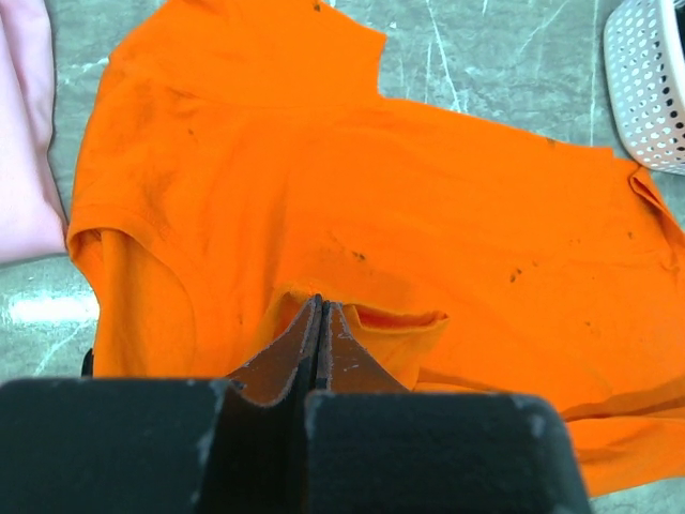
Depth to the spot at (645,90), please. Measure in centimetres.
Maybe 40.6 cm.
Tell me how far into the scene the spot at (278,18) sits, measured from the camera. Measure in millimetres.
Maybe 332 mm.
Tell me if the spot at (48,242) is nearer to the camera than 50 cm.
Yep.
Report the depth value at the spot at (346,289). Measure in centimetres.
31.9 cm from the camera.
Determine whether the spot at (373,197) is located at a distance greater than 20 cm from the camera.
Yep.
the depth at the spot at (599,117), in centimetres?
Somewhere near 44.9 cm.
